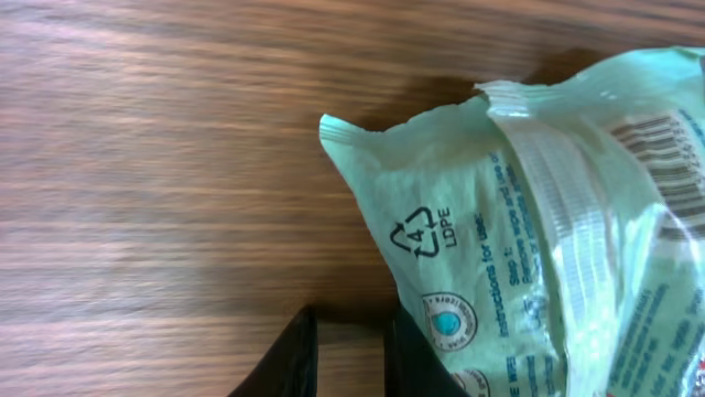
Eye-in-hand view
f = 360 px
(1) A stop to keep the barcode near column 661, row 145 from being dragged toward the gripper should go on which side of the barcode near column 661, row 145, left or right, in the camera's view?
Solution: left
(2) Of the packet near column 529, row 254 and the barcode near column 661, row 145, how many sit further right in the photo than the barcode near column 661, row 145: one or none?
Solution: none
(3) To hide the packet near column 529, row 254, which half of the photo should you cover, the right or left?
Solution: right
